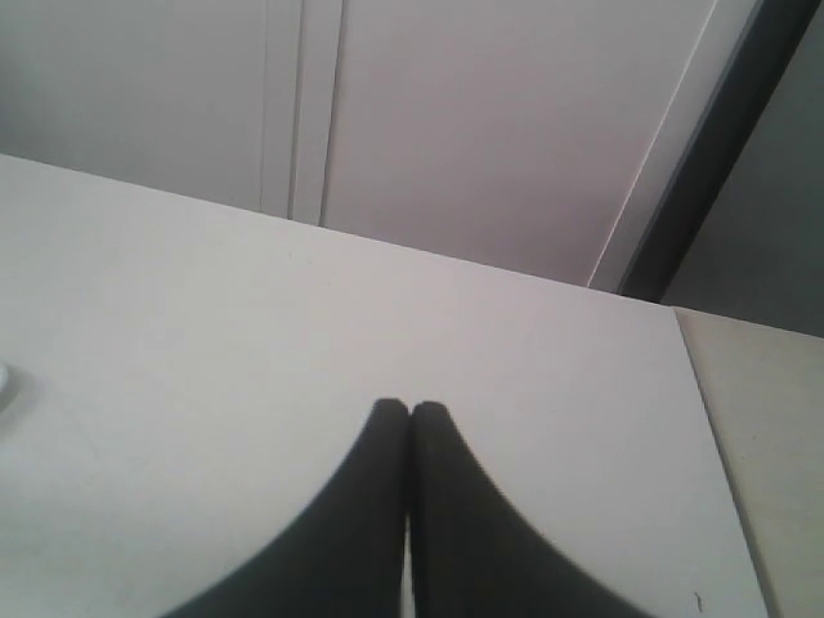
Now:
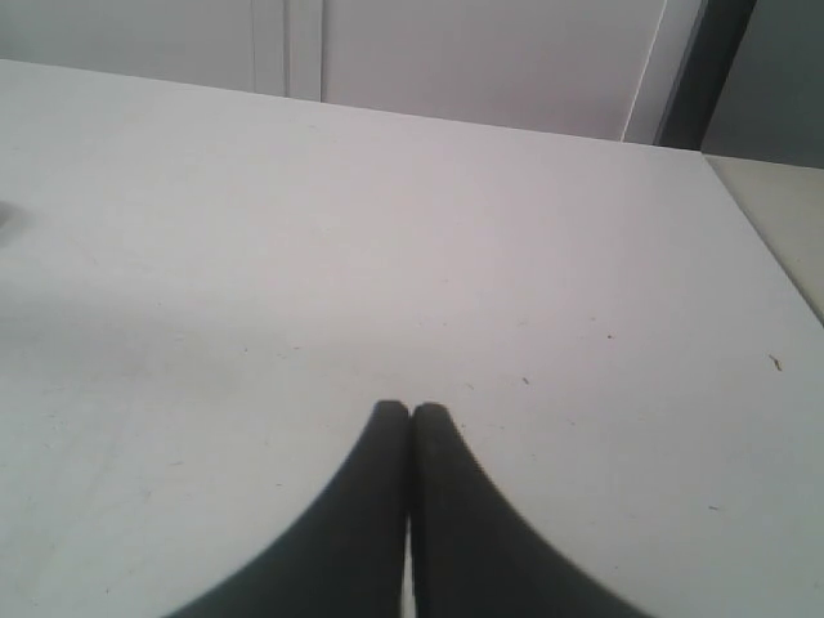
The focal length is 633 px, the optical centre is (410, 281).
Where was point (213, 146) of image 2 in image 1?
[217, 290]
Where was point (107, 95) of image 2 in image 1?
[121, 216]
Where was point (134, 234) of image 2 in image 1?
[138, 416]
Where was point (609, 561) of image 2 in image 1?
out of view
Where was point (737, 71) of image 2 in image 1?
[727, 200]
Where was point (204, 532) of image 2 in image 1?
out of view
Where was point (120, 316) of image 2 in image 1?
[120, 527]
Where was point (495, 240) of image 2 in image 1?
[471, 426]
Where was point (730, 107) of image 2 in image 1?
[719, 231]
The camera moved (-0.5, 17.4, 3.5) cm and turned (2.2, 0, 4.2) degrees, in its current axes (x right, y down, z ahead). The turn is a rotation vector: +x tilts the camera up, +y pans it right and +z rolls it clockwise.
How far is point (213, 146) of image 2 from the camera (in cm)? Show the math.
Match in image 1: (217, 290)
Lens distortion: small
With the camera's turn undone = (217, 290) rotated by (-2.2, 0, -4.2) degrees = (219, 328)
Shift in y = 328 - 146 = 182 px
Pixels from centre = 328 - 281 = 47 px
Depth = (focal length · move down - pixels from centre · move ahead) / shift = (633 · 17.4 - 47 · 3.5) / 182 = (11014.2 - 164.5) / 182 = 10849.7 / 182 = 59.6 cm
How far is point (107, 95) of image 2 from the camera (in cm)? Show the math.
Match in image 1: (121, 216)
Lens distortion: small
With the camera's turn undone = (121, 216) rotated by (-2.2, 0, -4.2) degrees = (119, 262)
Shift in y = 262 - 95 = 167 px
Pixels from centre = 262 - 281 = -19 px
Depth = (focal length · move down - pixels from centre · move ahead) / shift = (633 · 17.4 - (-19) · 3.5) / 167 = (11014.2 - (-66.5)) / 167 = 11080.7 / 167 = 66.4 cm
